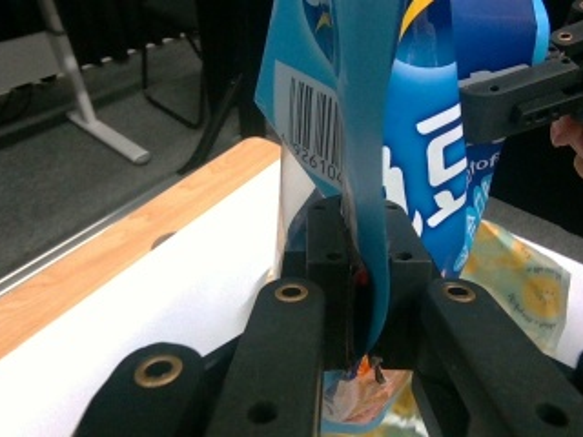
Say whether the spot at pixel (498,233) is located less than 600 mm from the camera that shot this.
Yes

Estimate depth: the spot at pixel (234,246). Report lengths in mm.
Around 456 mm

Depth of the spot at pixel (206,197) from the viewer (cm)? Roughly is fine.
Around 54 cm

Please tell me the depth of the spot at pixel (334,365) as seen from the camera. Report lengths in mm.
Around 83 mm

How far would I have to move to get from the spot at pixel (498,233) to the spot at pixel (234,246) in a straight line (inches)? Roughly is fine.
Around 11 in

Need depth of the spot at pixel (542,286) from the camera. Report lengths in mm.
Around 347 mm

